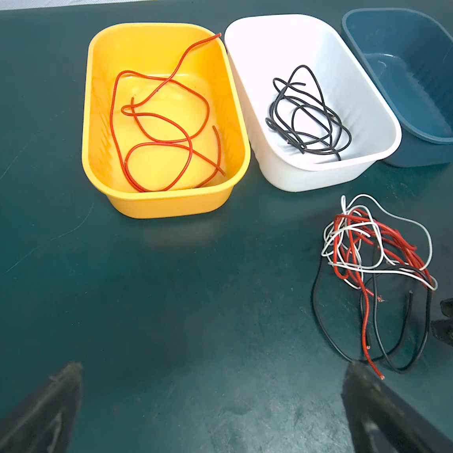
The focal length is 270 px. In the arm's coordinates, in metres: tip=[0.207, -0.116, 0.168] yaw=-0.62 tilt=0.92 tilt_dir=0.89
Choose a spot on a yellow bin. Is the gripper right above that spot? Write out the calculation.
Yellow bin: at (144, 48)
Going straight down, the gripper lands at: (192, 374)
Error right in the picture ≈ -0.072 m
Error up in the picture ≈ 0.368 m
Picture right, in the arm's axes = (cos(yaw), sin(yaw)) = (cos(-0.62), sin(-0.62)) = (0.814, -0.581)
Picture up, in the arm's axes = (-sin(yaw), cos(yaw)) = (0.581, 0.814)
Move = error right × picture right + error up × picture up = -0.072 × (0.814, -0.581) + 0.368 × (0.581, 0.814) = (0.155, 0.341) m
Target = tip + move = (0.207, -0.116) + (0.155, 0.341) = (0.362, 0.225) m
Length of the move = √(0.155² + 0.341²) = 0.375 m
Lined up (within 0.02 m)? 0.375 ≥ 0.02, so no
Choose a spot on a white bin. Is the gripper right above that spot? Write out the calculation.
White bin: at (271, 43)
Going straight down, the gripper lands at: (192, 374)
Error right in the picture ≈ 0.110 m
Error up in the picture ≈ 0.412 m
Picture right, in the arm's axes = (cos(yaw), sin(yaw)) = (cos(-0.62), sin(-0.62)) = (0.814, -0.581)
Picture up, in the arm's axes = (-sin(yaw), cos(yaw)) = (0.581, 0.814)
Move = error right × picture right + error up × picture up = 0.110 × (0.814, -0.581) + 0.412 × (0.581, 0.814) = (0.329, 0.271) m
Target = tip + move = (0.207, -0.116) + (0.329, 0.271) = (0.536, 0.155) m
Length of the move = √(0.329² + 0.271²) = 0.426 m
Lined up (within 0.02 m)? 0.426 ≥ 0.02, so no
